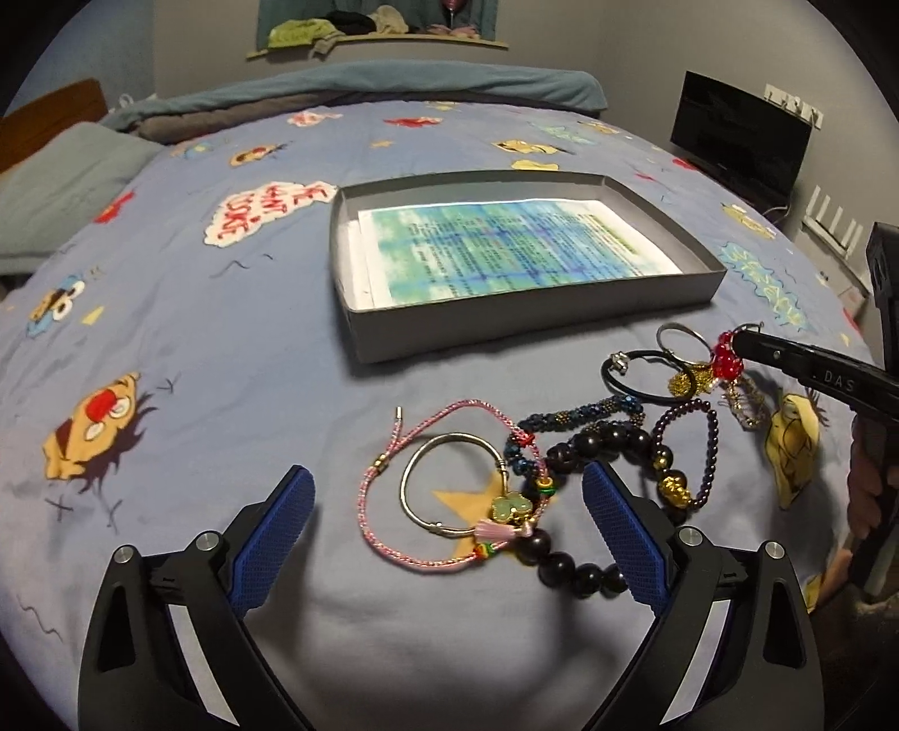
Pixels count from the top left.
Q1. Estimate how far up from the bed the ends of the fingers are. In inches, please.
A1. 0.7 inches

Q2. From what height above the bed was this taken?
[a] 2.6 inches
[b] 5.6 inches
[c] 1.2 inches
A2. b

